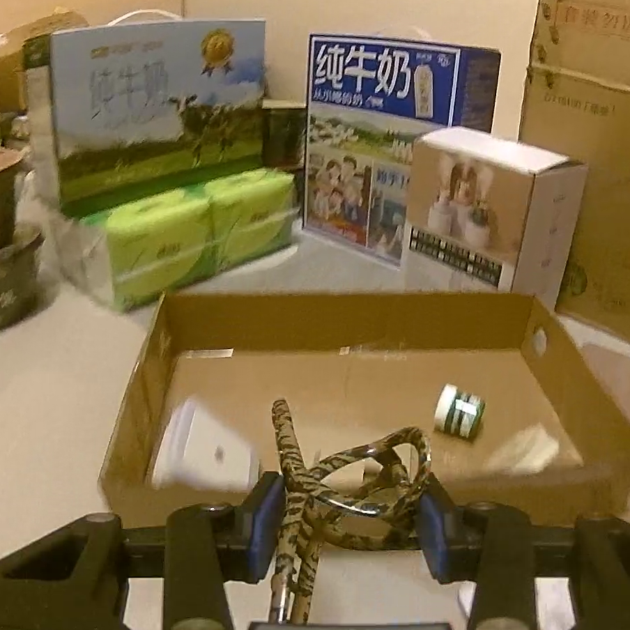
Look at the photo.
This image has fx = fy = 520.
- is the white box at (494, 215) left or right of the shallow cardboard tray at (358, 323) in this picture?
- right
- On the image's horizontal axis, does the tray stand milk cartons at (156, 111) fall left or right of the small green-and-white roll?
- left
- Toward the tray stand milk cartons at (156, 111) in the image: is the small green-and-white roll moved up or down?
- up
